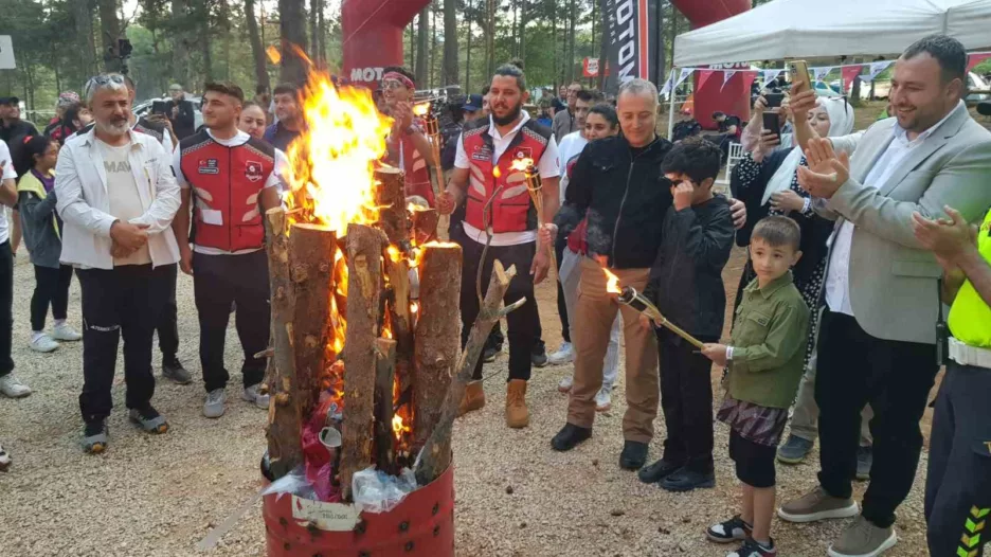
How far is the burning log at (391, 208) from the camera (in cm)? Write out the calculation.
Edge pixels: (388, 166), (400, 250)
Real size ≈ 36.4 cm
Size in the image = √((400 - 388)² + (250 - 166)²) = 85 px
Focal length ≈ 660 px
Distance = focal length · real size / size in the image = 660 · 36.4 / 85 = 282.6 cm
